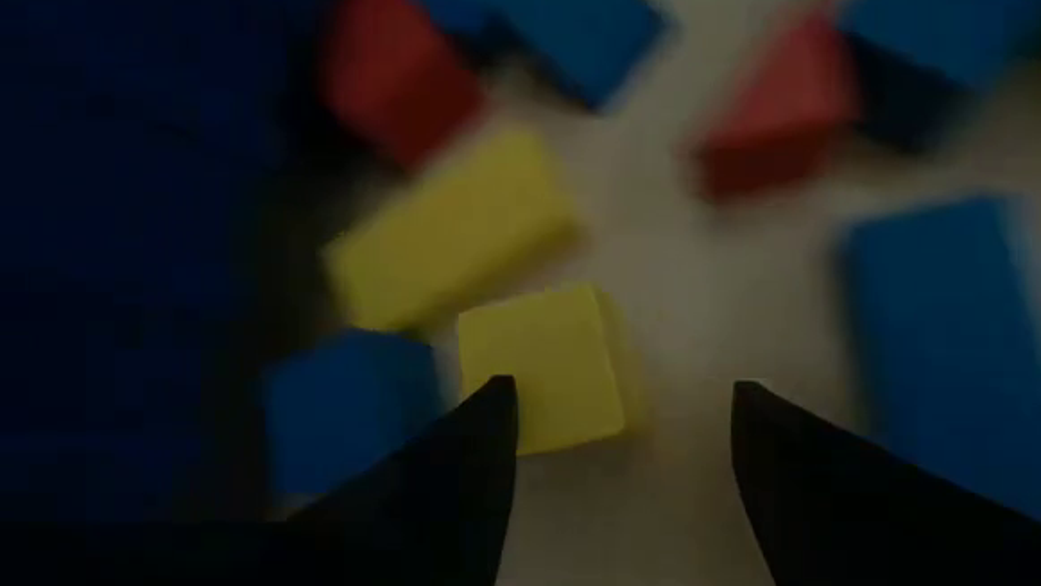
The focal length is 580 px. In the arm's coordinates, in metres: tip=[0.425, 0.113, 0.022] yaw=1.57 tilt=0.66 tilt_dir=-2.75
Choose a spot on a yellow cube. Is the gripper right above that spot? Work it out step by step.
Yellow cube: pixel (536, 364)
Going straight down, the gripper lands at: (631, 405)
Error right in the image ≈ -0.016 m
Error up in the image ≈ 0.007 m
Image right, in the arm's axes = (cos(yaw), sin(yaw)) = (cos(1.57), sin(1.57)) = (0.001, 1.000)
Image up, in the arm's axes = (-sin(yaw), cos(yaw)) = (-1.000, 0.001)
Move = error right · image right + error up · image up = -0.016 · (0.001, 1.000) + 0.007 · (-1.000, 0.001) = (-0.007, -0.016) m
New position = tip + move = (0.425, 0.113) + (-0.007, -0.016) = (0.418, 0.097) m
Distance to move = √((-0.007)² + (-0.016)²) = 0.017 m
Lined up (within 0.02 m)? 0.017 < 0.02, so yes
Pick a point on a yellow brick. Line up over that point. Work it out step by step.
Yellow brick: pixel (454, 246)
Going straight down, the gripper lands at: (631, 405)
Error right in the image ≈ -0.039 m
Error up in the image ≈ 0.036 m
Image right, in the arm's axes = (cos(yaw), sin(yaw)) = (cos(1.57), sin(1.57)) = (0.001, 1.000)
Image up, in the arm's axes = (-sin(yaw), cos(yaw)) = (-1.000, 0.001)
Move = error right · image right + error up · image up = -0.039 · (0.001, 1.000) + 0.036 · (-1.000, 0.001) = (-0.036, -0.039) m
New position = tip + move = (0.425, 0.113) + (-0.036, -0.039) = (0.389, 0.074) m
Distance to move = √((-0.036)² + (-0.039)²) = 0.053 m
Lined up to begin with (within 0.02 m)? 0.053 ≥ 0.02, so no
